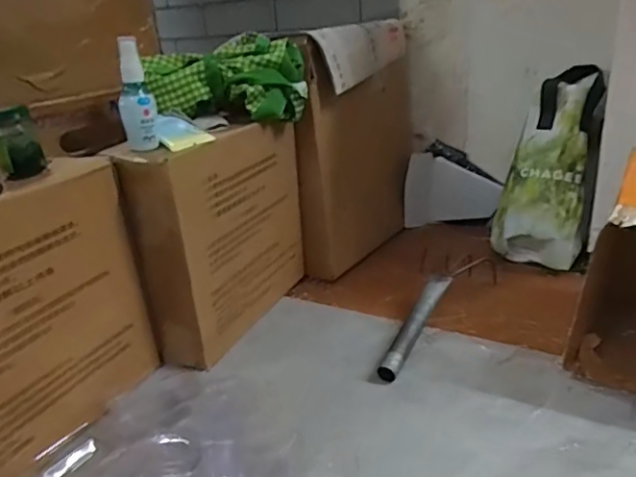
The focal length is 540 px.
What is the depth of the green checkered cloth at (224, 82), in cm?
71.2
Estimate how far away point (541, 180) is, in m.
0.807
